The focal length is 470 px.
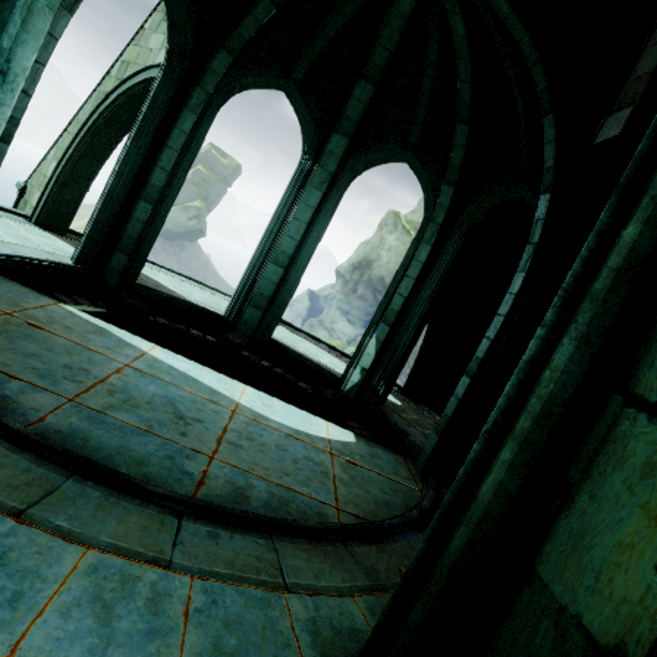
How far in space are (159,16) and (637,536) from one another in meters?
12.9

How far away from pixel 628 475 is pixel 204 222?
79701 mm

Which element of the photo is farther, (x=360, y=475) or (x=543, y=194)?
(x=543, y=194)

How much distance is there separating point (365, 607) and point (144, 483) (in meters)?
2.25

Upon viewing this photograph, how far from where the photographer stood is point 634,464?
2.13 meters

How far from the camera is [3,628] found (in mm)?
2752

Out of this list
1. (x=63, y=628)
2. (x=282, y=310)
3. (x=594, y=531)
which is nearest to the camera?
(x=594, y=531)

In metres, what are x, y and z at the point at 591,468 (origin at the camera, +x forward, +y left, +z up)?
(2.38, -1.42, -0.76)

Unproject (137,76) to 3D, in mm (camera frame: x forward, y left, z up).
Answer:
(10811, 4103, 5497)

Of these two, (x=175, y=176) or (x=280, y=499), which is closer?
(x=280, y=499)

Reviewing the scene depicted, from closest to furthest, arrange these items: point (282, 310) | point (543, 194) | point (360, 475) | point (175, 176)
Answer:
point (360, 475)
point (543, 194)
point (175, 176)
point (282, 310)

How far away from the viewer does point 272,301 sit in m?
12.2

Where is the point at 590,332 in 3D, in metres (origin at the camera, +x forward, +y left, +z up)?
(2.46, -1.46, -0.02)

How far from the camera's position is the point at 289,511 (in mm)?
5240

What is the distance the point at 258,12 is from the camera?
936 cm

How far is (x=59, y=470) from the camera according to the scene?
164 inches

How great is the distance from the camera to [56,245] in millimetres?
11503

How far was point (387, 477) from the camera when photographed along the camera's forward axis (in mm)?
7486

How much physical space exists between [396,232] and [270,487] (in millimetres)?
54506

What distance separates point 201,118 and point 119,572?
966 centimetres

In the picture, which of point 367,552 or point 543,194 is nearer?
point 367,552

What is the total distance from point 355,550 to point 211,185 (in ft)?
264

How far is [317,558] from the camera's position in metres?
4.53
